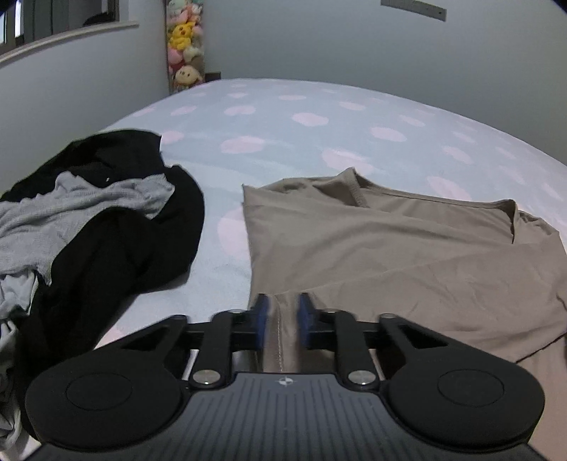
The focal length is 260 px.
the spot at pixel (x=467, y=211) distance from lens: 0.254m
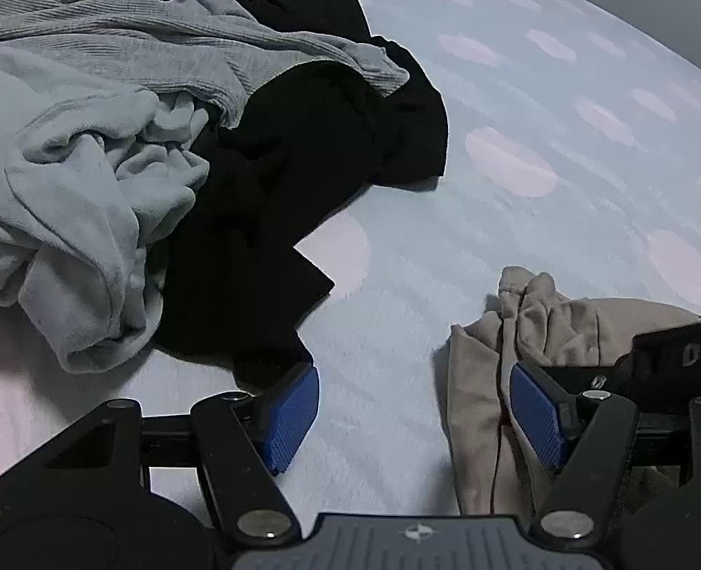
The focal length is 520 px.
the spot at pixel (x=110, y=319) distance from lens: 0.133m
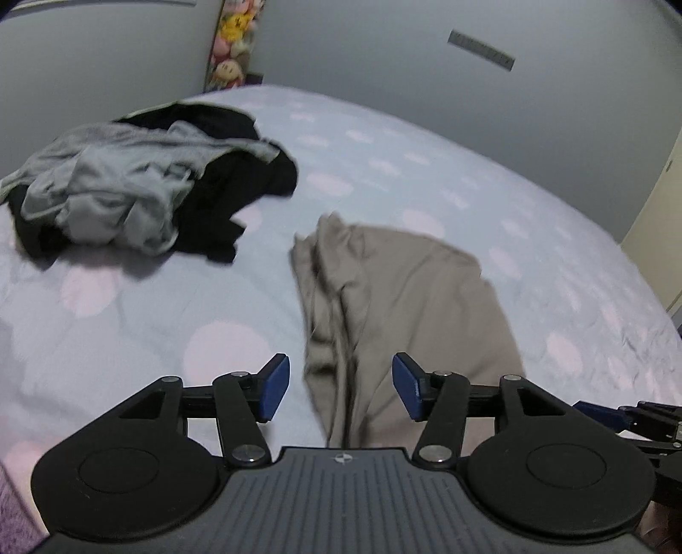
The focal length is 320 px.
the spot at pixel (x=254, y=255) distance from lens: 0.290m
